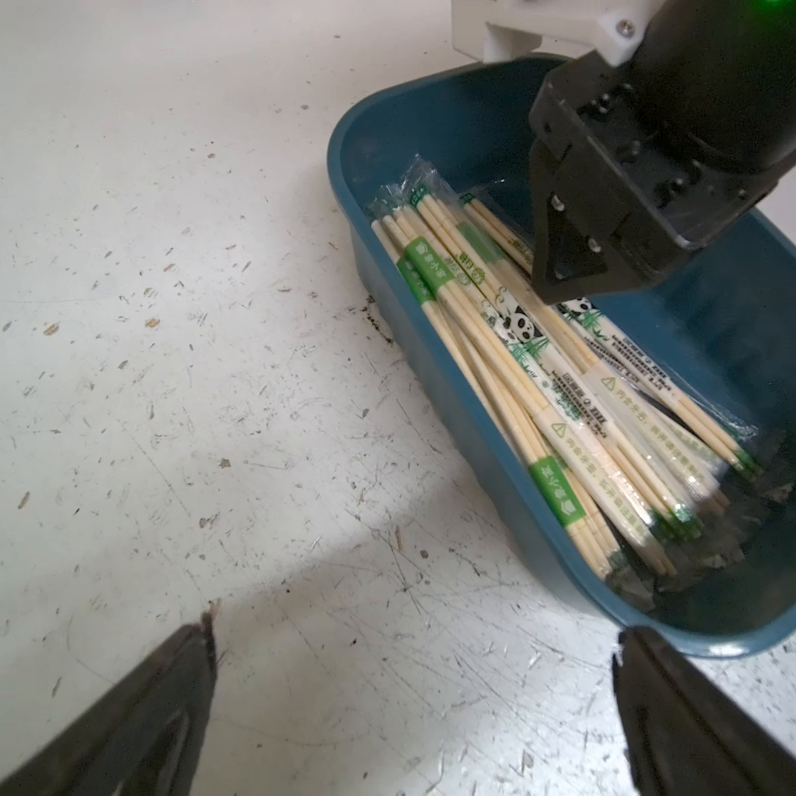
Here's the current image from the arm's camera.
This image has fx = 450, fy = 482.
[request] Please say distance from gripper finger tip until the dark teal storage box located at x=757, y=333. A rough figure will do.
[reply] 22 centimetres
